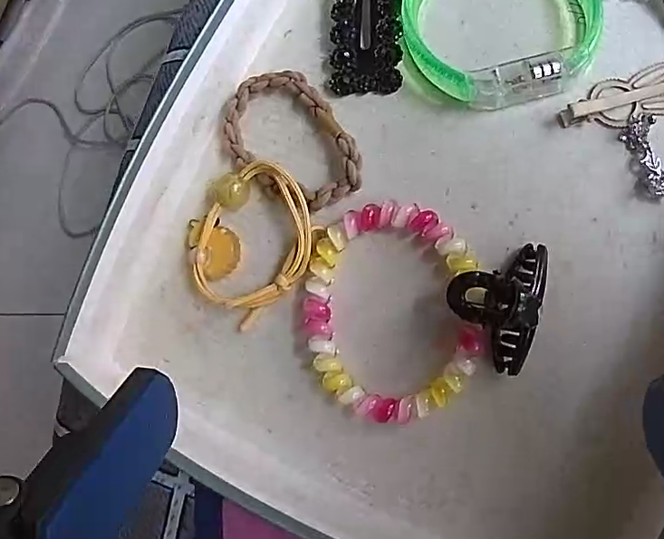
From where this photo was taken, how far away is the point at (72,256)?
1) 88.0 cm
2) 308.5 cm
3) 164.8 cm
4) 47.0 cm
1) 88.0 cm
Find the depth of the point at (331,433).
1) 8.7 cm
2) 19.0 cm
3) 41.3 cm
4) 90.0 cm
2) 19.0 cm
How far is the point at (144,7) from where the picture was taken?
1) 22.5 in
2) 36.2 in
2) 36.2 in
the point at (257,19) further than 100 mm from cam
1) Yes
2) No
1) Yes
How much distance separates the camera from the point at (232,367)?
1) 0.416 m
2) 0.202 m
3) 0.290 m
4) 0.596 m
2) 0.202 m
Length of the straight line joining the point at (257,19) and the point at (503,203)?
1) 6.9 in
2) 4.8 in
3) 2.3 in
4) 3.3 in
2) 4.8 in
